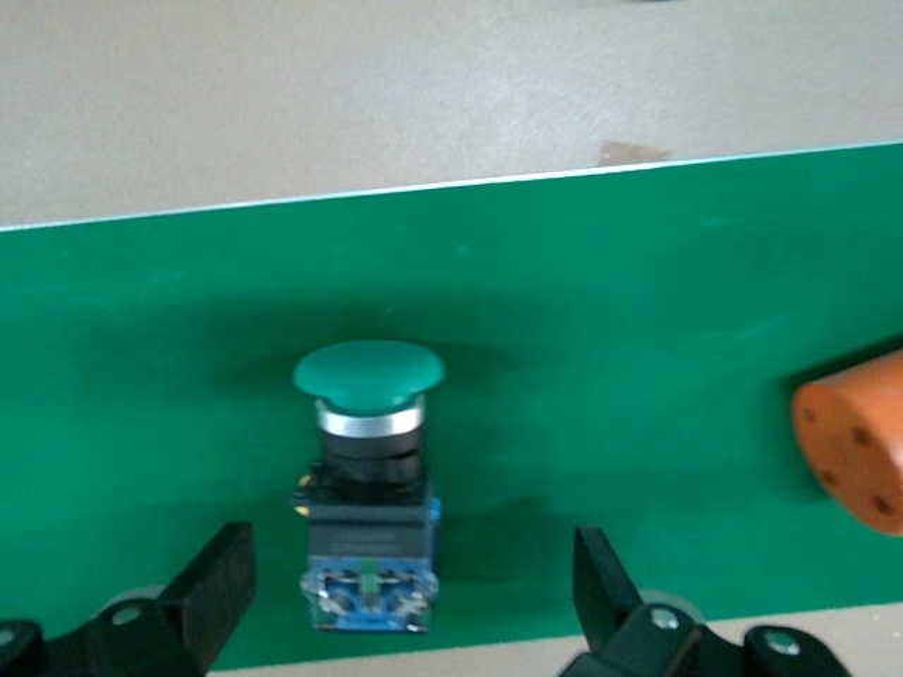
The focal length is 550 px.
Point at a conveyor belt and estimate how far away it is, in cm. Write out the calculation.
Position in the image: (635, 425)
Edge pixels: (432, 189), (476, 645)
Size in pixels = √((476 - 432)² + (645 - 189)²) = 458 px
Actual size ≈ 14.6 cm
Distance = focal length · actual size / size in pixels = 550 · 14.6 / 458 = 17.5 cm
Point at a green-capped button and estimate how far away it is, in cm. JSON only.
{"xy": [368, 481], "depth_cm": 14.0}
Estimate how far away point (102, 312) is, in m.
0.156
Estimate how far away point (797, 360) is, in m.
0.163
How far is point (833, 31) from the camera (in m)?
0.211
